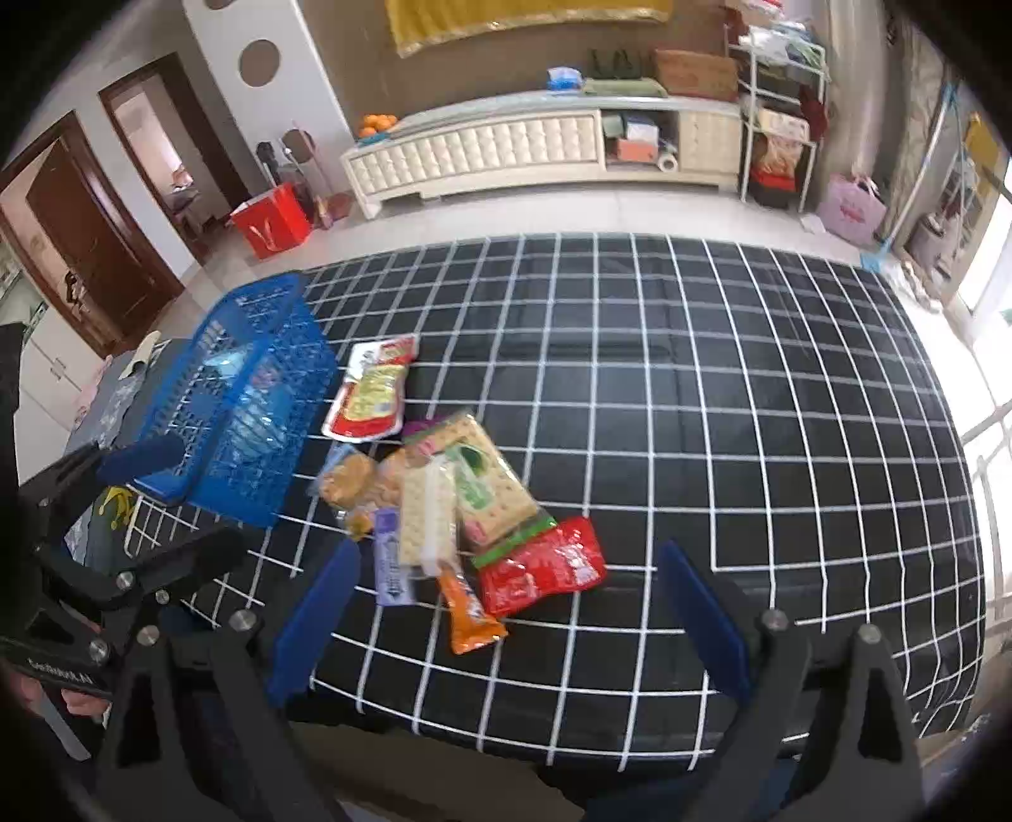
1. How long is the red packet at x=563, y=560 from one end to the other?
It's 92mm long.
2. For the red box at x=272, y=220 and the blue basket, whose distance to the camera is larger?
The red box, by depth.
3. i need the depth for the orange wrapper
I'd say 241mm.
